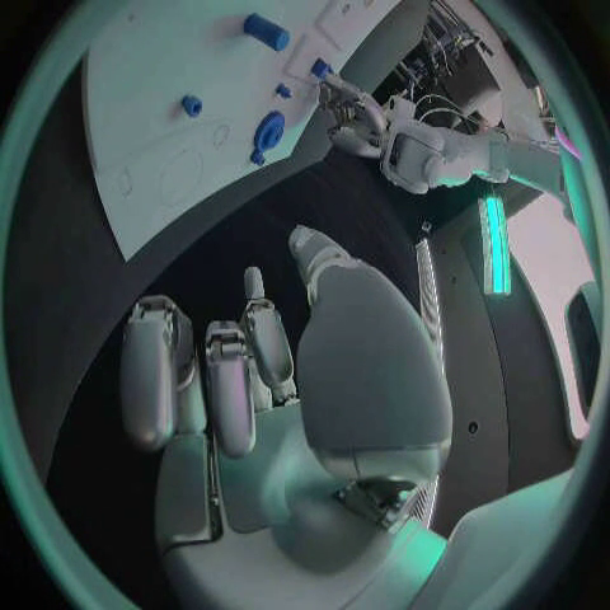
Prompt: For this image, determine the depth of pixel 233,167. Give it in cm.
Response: Roughly 22.5 centimeters.

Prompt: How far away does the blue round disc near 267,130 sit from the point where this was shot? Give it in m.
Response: The depth is 0.205 meters.

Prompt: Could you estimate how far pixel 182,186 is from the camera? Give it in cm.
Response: 16.1 centimeters, roughly.

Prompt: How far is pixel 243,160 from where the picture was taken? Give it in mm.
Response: 235 millimeters, roughly.

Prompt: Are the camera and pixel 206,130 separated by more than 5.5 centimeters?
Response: yes

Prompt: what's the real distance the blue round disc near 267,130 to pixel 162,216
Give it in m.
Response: roughly 0.179 meters

